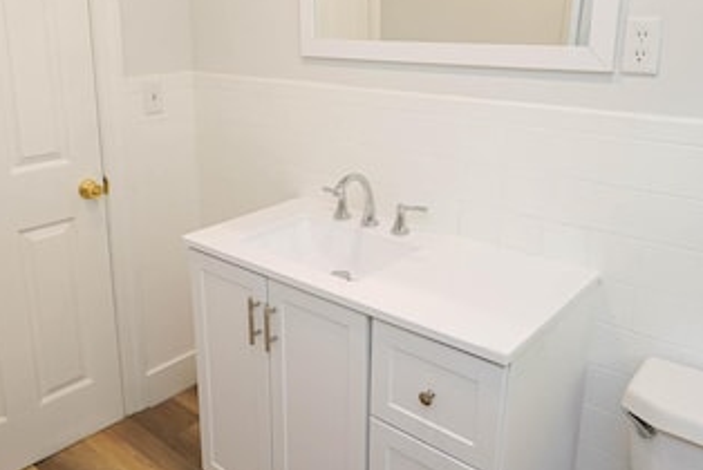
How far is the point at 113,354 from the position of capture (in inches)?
93.4

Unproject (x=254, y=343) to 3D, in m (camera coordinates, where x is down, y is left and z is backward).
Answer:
(0.28, 0.27, -1.71)

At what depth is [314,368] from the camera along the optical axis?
1598mm

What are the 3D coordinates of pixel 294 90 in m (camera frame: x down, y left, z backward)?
(-0.49, 0.20, -2.06)

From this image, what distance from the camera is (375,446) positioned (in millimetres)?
1535

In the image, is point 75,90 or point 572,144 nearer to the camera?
point 572,144

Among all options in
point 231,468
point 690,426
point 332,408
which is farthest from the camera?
point 231,468

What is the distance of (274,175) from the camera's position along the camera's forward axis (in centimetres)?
222

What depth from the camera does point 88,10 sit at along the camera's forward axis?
6.47 feet

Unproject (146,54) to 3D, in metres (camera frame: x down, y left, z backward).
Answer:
(-0.65, 0.75, -2.18)

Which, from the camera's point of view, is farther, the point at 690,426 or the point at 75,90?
the point at 75,90

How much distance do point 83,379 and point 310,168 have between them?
114 centimetres

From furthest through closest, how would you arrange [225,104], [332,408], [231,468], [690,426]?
[225,104], [231,468], [332,408], [690,426]

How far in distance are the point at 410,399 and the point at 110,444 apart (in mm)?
1401

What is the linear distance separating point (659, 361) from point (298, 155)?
1201 mm

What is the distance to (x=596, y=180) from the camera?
1526mm

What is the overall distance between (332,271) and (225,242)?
359 mm

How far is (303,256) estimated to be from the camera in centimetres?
196

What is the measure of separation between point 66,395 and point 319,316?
1.24 m

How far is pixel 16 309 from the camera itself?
204cm

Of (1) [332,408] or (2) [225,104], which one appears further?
(2) [225,104]

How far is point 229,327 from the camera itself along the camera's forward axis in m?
1.77

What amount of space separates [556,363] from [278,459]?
796mm
